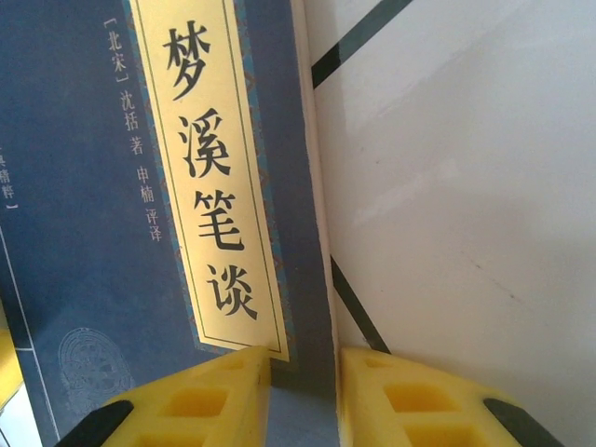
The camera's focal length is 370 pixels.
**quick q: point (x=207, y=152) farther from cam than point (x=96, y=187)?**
No.

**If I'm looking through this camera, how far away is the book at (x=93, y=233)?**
10.9cm from the camera.

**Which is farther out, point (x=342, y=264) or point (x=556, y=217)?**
I'd go with point (x=342, y=264).

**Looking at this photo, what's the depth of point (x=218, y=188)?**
I'd estimate 8.4cm.

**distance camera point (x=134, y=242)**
Approximately 10.2cm.

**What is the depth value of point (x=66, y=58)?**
9.6cm.

